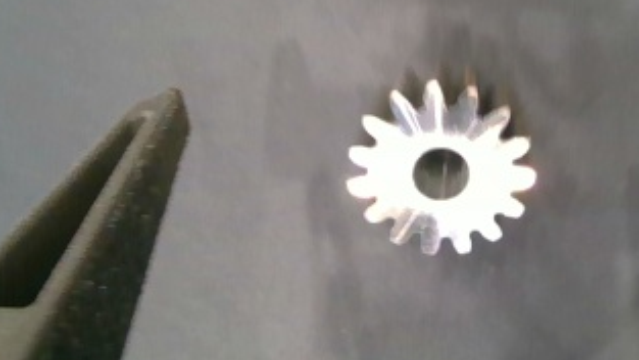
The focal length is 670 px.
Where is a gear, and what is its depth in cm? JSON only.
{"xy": [448, 131], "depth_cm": 18.8}
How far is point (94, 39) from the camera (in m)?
0.215
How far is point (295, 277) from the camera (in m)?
0.236
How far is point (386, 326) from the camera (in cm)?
23.8
